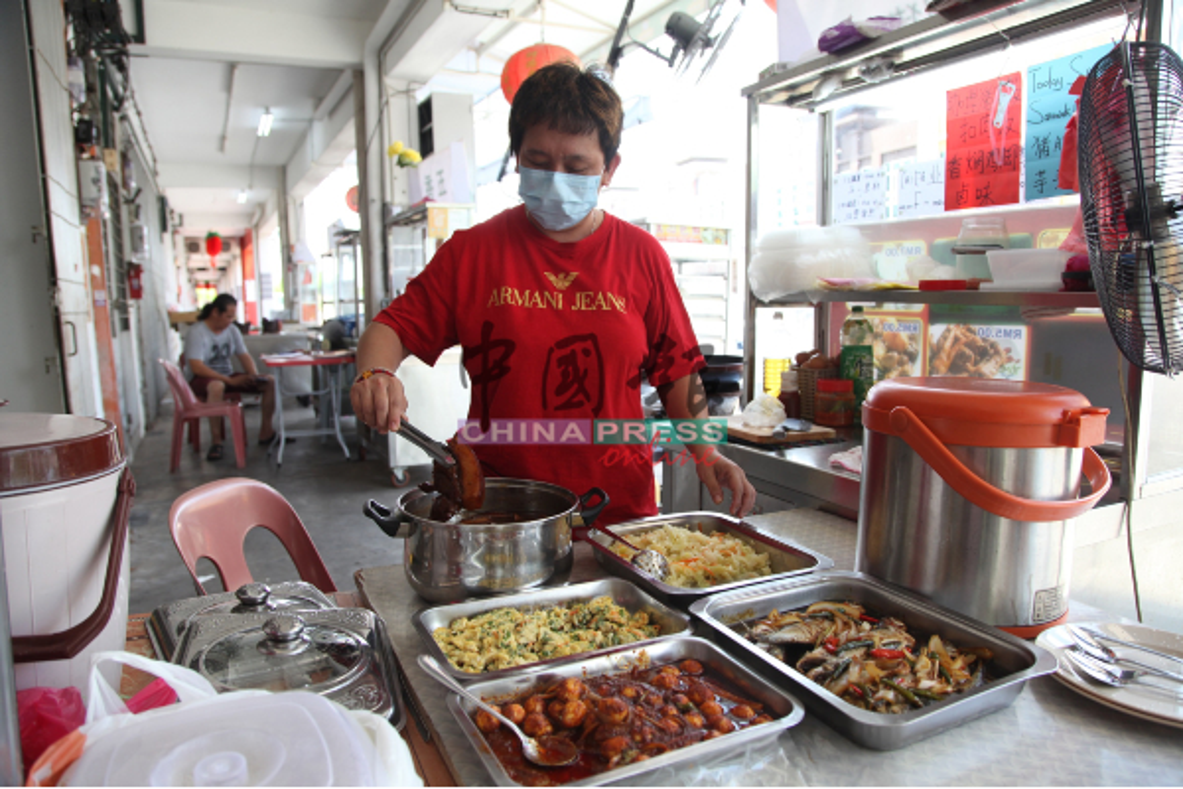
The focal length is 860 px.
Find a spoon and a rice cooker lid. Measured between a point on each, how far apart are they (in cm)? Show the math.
Spoon: pixel (529, 744), depth ≈ 75.9 cm
Rice cooker lid: pixel (986, 413), depth ≈ 96.2 cm
Difference in the image plane ≈ 57.2 cm
Depth difference = 96.2 − 75.9 = 20.3 cm
Distance = √(difference in the image plane² + depth difference²) = √(57.2² + 20.3²) = 60.7 cm
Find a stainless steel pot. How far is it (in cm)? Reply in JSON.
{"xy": [978, 494], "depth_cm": 95.5}
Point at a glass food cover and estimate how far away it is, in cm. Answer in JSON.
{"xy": [298, 655], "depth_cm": 83.9}
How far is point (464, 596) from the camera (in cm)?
103.3
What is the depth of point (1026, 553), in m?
0.971
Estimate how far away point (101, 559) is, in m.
0.846
